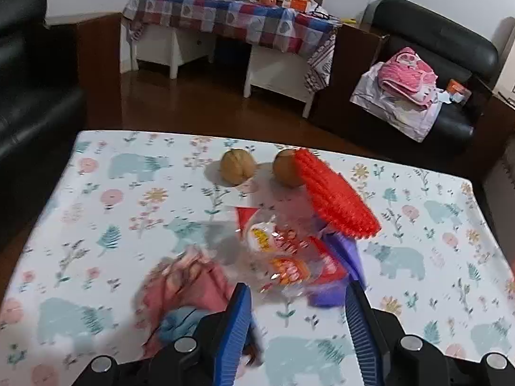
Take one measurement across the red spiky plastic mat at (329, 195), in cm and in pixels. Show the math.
Actual size ≈ 9.8 cm
Edges: (293, 154), (367, 238)
Apparent size = √((367 - 293)² + (238 - 154)²) = 112 px
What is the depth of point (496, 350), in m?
0.215
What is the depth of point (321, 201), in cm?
21.1
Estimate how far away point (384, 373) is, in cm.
6.9
